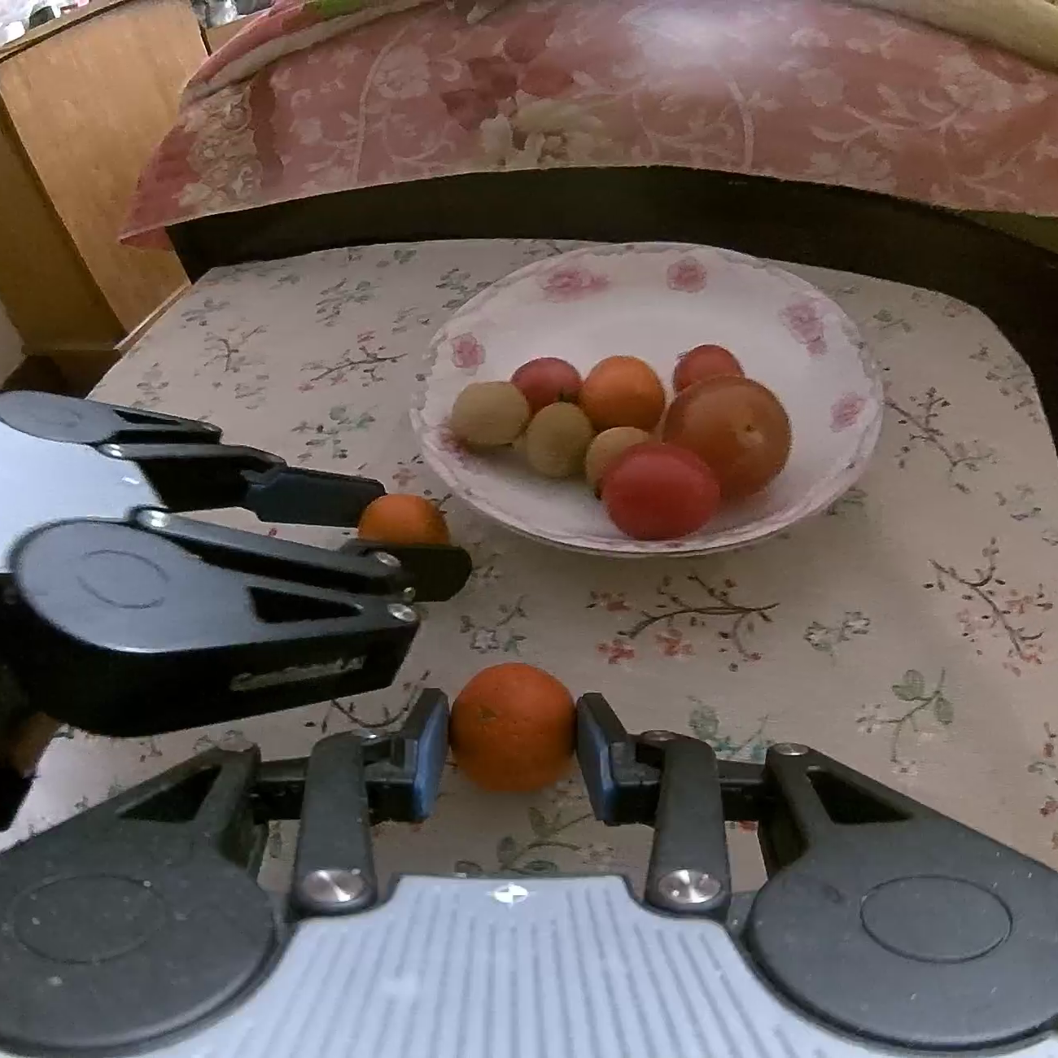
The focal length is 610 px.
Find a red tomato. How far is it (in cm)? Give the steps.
Position in the image: (659, 494)
Edges: (609, 516), (706, 467)
Span in the image = sqrt((706 - 609)^2 + (516 - 467)^2) = 109 px
Real span ≈ 3.2 cm
Depth = focal length * real span / span in the image = 610 * 3.2 / 109 = 17.9 cm
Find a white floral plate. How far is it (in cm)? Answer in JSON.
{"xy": [650, 303], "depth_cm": 26.5}
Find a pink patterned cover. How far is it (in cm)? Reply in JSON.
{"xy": [795, 89], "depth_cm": 21.0}
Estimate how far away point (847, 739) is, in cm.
15.5
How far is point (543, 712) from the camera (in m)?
0.134
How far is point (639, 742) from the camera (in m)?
0.106
